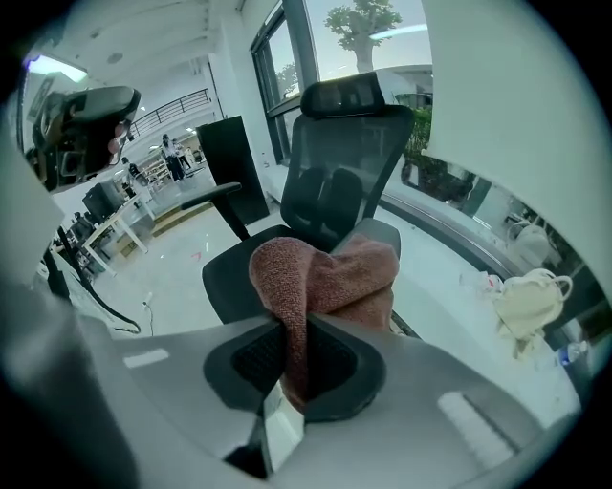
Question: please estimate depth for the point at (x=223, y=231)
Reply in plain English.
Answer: It's 1604 millimetres away.

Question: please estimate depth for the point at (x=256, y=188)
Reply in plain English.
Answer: It's 1418 millimetres away.

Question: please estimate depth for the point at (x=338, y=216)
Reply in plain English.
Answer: It's 540 millimetres away.

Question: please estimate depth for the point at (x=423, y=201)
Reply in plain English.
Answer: It's 727 millimetres away.

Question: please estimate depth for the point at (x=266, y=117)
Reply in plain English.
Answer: It's 1448 millimetres away.

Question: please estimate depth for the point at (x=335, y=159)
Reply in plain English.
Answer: It's 520 millimetres away.

